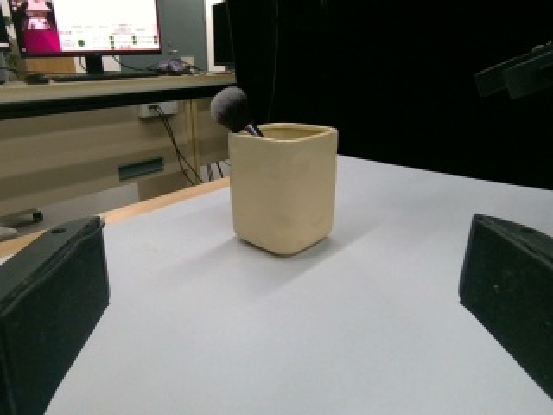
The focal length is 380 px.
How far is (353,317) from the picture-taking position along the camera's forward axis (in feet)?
0.89

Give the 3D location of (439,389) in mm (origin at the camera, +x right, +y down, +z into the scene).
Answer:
(88, 99, 212)

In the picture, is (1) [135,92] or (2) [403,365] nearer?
(2) [403,365]

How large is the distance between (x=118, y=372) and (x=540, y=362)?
211 millimetres

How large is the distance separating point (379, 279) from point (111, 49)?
1739mm

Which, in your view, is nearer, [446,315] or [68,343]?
[68,343]

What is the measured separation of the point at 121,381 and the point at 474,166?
3.018ft

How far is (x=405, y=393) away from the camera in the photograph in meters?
0.21

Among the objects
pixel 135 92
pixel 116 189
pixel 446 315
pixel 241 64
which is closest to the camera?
pixel 446 315

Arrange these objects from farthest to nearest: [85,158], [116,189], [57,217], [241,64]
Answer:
1. [116,189]
2. [57,217]
3. [241,64]
4. [85,158]

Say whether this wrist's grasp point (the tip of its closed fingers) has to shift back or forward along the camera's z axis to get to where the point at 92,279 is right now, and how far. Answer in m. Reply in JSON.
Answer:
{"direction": "back", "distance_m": 0.031}

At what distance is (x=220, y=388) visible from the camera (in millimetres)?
208

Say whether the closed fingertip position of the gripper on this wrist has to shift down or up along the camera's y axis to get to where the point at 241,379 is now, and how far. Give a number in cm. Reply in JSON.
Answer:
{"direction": "down", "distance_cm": 9.1}

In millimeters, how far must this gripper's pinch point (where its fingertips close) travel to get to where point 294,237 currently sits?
227

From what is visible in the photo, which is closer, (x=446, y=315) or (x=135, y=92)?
(x=446, y=315)

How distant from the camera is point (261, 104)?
4.868 feet

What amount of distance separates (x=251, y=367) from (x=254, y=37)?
1.40 meters

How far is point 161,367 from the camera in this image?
0.22 metres

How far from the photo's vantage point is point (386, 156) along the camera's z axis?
3.585ft

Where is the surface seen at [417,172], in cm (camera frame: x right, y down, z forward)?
(22.2, -5.7, 62.0)

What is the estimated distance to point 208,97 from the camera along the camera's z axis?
165.0 cm

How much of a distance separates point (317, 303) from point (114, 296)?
0.520 feet

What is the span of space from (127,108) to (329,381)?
145.1cm

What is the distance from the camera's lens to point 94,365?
220 millimetres

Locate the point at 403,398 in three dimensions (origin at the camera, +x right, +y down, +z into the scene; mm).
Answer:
(67, 102, 205)

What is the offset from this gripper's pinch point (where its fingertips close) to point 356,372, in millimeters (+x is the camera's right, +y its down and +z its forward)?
(47, 88, 108)

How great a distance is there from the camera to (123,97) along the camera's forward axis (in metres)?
1.18
